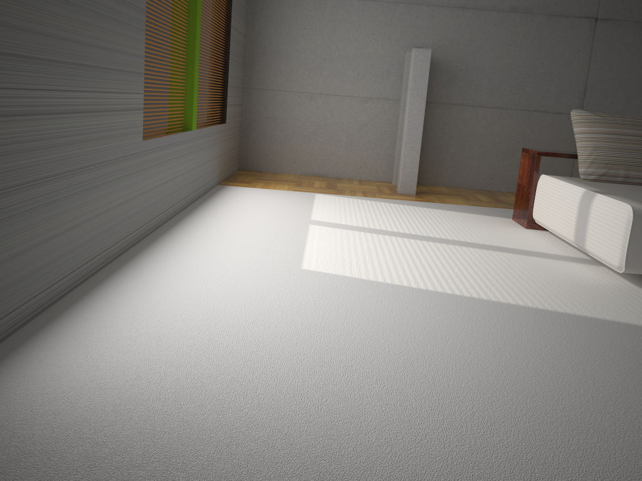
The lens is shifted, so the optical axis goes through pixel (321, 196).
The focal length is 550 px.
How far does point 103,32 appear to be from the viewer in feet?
9.25

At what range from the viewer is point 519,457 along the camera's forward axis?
1673mm

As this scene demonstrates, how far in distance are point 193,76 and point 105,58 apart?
1875 mm

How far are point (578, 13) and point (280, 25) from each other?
12.5 feet

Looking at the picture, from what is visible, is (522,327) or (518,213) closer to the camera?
(522,327)

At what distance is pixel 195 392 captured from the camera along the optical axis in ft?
6.19

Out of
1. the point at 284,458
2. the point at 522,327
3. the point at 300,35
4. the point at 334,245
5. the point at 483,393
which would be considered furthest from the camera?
the point at 300,35

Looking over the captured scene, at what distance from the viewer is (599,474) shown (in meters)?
1.62

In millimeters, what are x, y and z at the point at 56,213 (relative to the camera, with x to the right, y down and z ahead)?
(-1183, 76, 2481)

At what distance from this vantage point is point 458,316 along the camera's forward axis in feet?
9.12

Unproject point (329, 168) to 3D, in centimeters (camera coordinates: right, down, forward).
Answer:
(11, -37, 744)

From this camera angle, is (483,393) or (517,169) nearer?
(483,393)

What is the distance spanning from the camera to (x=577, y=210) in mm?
4147

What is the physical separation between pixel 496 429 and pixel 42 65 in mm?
2189

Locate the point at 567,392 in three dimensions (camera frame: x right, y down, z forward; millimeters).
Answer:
(931, 743, 2097)

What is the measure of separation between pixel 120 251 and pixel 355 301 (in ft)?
4.78

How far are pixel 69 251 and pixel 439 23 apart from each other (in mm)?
5772

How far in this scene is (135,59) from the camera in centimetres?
329

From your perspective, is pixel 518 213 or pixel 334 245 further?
pixel 518 213

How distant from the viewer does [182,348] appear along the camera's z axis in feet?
7.22

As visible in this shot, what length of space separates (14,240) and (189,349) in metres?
0.80

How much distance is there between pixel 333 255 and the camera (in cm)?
369

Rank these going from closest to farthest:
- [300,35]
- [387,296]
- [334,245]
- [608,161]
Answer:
[387,296] < [334,245] < [608,161] < [300,35]
